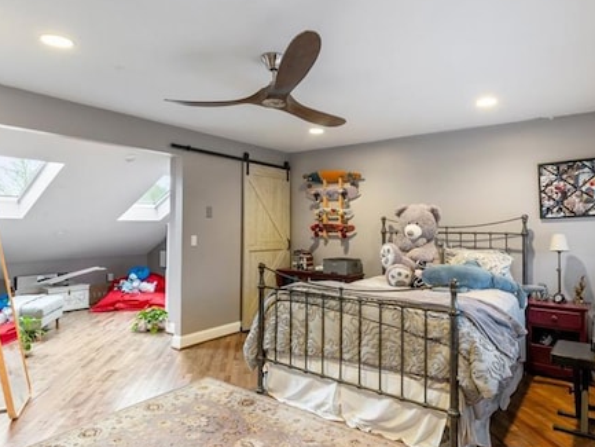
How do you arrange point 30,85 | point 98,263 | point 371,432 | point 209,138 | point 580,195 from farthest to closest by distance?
point 98,263
point 209,138
point 580,195
point 30,85
point 371,432

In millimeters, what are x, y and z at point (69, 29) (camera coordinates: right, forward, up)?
(-1279, 2230, 1086)

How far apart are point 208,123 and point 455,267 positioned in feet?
9.39

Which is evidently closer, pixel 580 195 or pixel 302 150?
pixel 580 195

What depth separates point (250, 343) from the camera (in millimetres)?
3204

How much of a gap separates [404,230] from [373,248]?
94 cm

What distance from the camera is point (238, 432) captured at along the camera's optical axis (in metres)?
2.55

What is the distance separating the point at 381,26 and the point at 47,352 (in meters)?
4.57

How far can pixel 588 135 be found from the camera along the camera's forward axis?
12.1ft

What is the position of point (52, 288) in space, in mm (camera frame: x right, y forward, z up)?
(-3865, 6231, -1028)

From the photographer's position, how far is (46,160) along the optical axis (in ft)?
14.7

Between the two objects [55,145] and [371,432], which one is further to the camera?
[55,145]

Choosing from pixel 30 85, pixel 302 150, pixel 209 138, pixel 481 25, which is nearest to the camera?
pixel 481 25

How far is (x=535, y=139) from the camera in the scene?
13.0 feet

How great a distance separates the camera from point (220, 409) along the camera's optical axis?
114 inches

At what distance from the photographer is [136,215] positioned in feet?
22.1

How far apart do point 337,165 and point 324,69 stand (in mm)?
2660

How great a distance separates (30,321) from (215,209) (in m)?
2.47

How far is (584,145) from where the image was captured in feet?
12.2

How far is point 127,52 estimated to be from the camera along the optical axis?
2.53m

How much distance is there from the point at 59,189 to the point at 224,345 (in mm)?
2885

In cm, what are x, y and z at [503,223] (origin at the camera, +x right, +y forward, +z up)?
(219, 414, 0)

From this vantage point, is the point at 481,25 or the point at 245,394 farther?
the point at 245,394
